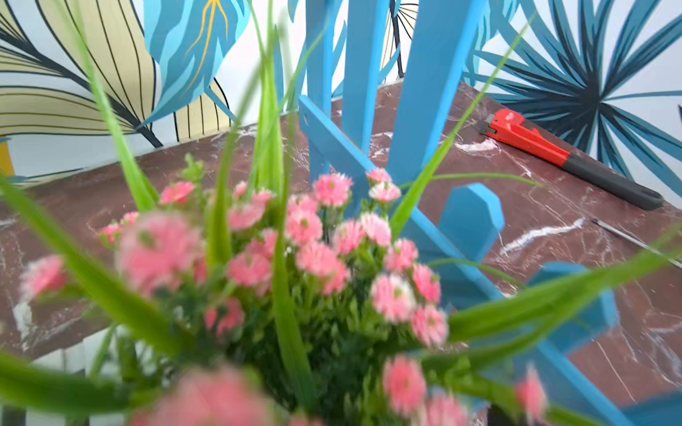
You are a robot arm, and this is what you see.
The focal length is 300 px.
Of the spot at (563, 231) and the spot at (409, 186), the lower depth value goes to the spot at (409, 186).
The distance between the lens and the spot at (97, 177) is 34.1 centimetres.
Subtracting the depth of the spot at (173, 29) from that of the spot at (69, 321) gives -12.5 centimetres.
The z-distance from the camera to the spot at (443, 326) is 8.2 centimetres.
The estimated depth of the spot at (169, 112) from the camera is 40.2 centimetres.
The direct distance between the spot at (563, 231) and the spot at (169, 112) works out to 49.6 centimetres.
